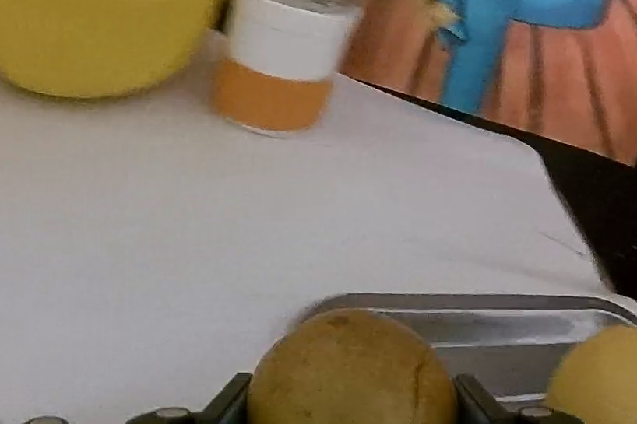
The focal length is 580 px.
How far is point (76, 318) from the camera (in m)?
0.219
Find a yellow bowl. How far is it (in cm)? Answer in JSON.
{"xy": [85, 36], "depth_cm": 28.6}
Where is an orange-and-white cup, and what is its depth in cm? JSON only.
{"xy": [283, 47], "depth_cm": 34.1}
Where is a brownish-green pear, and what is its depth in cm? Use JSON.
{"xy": [353, 421], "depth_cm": 11.3}
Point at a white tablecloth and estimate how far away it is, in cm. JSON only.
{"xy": [163, 238], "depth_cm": 27.4}
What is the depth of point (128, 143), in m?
0.326
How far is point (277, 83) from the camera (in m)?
0.357
